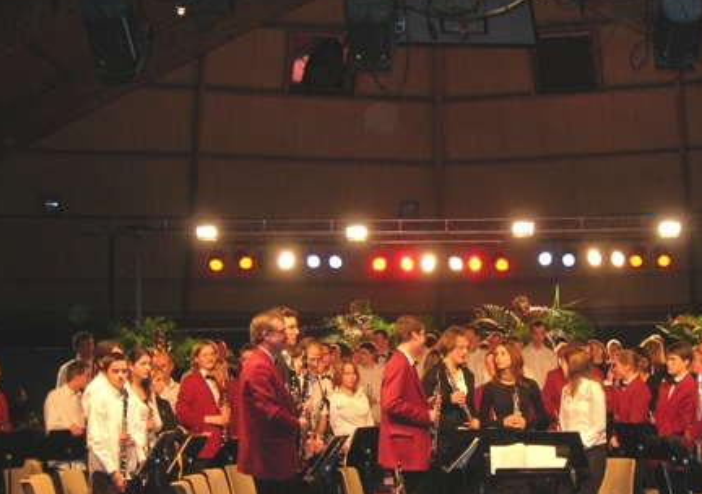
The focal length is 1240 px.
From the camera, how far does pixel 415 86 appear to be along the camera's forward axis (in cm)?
2026

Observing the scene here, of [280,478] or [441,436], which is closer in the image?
[280,478]

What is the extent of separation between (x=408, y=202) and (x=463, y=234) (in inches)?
48.2

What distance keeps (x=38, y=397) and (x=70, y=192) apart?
3272 millimetres

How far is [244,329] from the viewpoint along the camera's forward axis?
20.2 m

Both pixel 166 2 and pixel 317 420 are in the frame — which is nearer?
pixel 317 420

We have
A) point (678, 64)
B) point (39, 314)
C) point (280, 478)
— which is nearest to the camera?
point (280, 478)

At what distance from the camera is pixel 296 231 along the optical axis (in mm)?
18378

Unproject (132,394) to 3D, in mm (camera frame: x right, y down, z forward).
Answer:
(-1661, 1119, 9478)

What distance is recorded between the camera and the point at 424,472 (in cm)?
963

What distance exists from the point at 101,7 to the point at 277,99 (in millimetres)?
9597

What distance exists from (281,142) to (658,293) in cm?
664

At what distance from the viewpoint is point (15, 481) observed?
38.7 feet

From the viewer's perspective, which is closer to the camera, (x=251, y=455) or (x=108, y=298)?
(x=251, y=455)

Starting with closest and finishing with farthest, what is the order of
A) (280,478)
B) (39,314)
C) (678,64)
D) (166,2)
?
(280,478) → (678,64) → (166,2) → (39,314)

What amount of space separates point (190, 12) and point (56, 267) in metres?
9.98

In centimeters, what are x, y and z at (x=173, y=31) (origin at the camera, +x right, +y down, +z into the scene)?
(-236, -286, 1658)

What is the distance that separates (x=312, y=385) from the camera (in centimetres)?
1148

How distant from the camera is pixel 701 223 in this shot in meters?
19.4

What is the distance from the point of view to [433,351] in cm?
1170

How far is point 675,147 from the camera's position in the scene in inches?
773

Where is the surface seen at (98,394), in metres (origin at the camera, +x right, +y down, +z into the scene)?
(-1.87, 1.09, 9.26)

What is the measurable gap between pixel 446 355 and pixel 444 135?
987 centimetres
